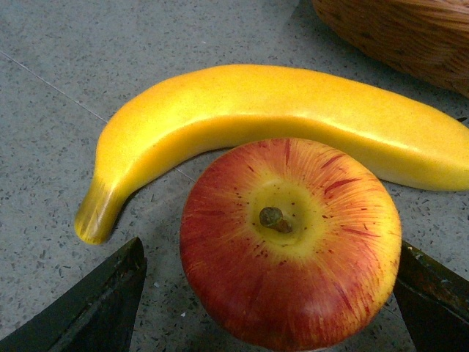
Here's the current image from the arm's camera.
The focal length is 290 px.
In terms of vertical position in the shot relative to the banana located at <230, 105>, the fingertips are further down.
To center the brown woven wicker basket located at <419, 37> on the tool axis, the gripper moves 8.3 cm to the right and 5.9 cm up.
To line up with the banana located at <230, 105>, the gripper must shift left.
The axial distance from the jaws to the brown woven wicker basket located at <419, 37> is 8.3 cm.
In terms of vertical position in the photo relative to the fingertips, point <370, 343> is further down.
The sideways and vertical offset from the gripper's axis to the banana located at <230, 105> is 1.1 cm to the left and 3.2 cm up.
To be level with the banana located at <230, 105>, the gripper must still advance 5.4 cm.
